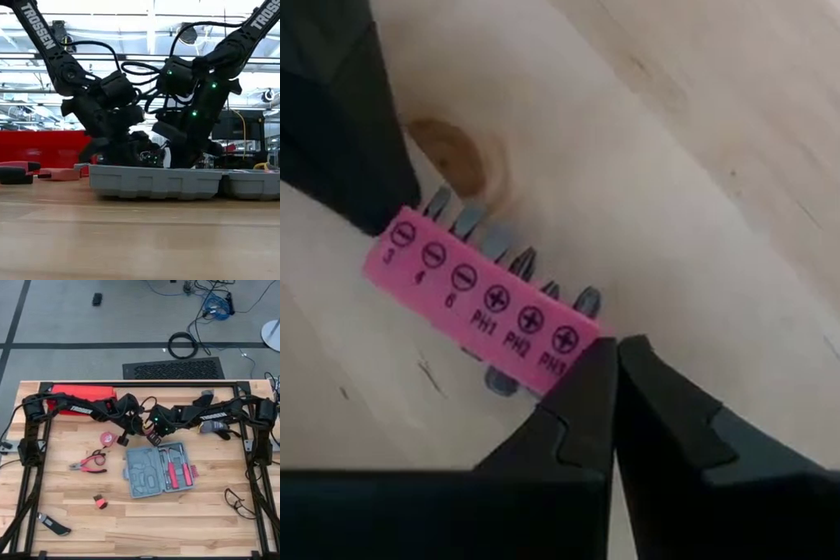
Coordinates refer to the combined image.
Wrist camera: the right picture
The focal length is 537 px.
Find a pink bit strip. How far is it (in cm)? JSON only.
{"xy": [487, 311], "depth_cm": 9.5}
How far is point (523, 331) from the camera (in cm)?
9.6
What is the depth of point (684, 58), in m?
0.11
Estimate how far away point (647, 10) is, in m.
0.11
